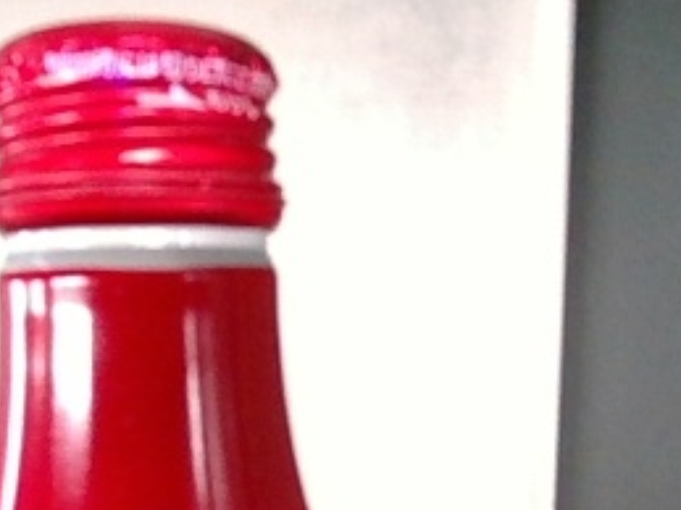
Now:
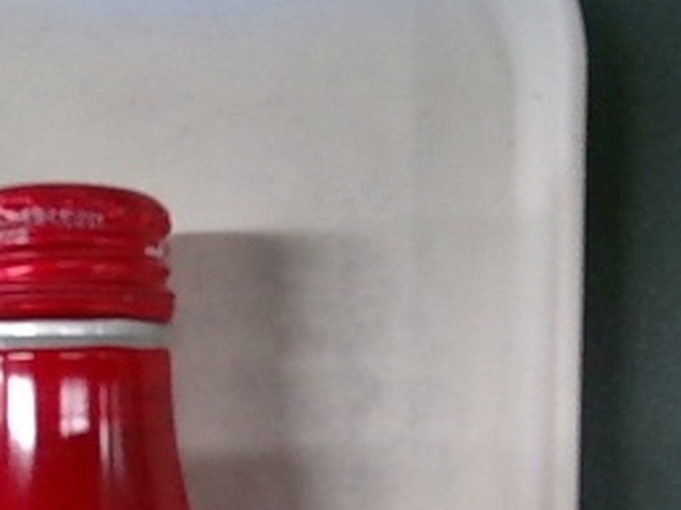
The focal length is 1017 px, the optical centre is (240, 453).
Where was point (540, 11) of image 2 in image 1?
out of view
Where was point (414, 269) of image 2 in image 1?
out of view
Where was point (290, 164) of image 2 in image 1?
out of view
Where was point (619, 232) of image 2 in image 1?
out of view
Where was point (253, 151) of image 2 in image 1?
out of view
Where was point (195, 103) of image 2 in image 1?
out of view
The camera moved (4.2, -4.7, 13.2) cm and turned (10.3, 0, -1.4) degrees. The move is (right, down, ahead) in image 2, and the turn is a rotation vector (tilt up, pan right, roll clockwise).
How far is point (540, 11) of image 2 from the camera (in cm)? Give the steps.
In image 1: out of view, so can't triangulate
Estimated depth ≈ 15.4 cm
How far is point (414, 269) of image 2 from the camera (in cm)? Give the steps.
In image 1: out of view, so can't triangulate
Estimated depth ≈ 16.4 cm
